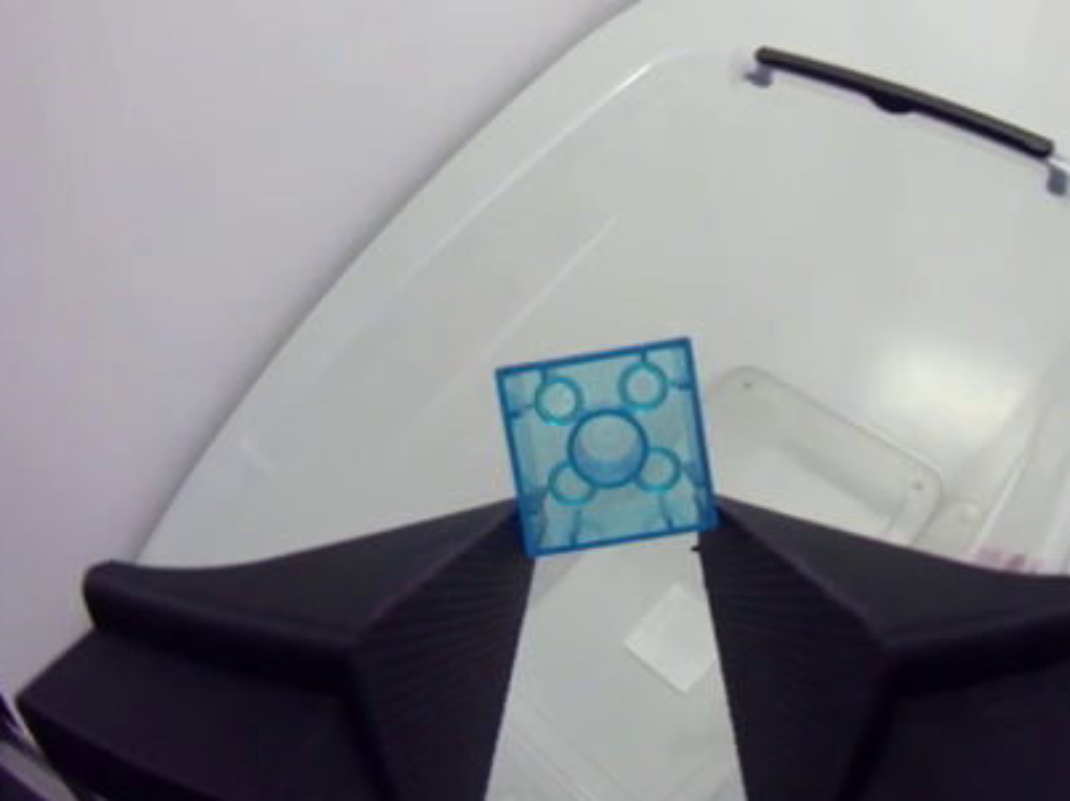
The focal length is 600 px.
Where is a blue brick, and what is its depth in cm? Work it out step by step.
Pixel: (608, 451)
Opposite edges: (511, 464), (702, 432)
Span in the image = √((702 - 511)² + (464 - 432)²) = 194 px
True span ≈ 3.3 cm
Depth = focal length · true span / span in the image = 600 · 3.3 / 194 = 10.2 cm
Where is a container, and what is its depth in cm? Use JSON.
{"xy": [1042, 315], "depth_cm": 29.2}
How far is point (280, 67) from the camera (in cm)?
37.2
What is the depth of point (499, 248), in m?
0.194
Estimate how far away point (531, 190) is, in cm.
19.3
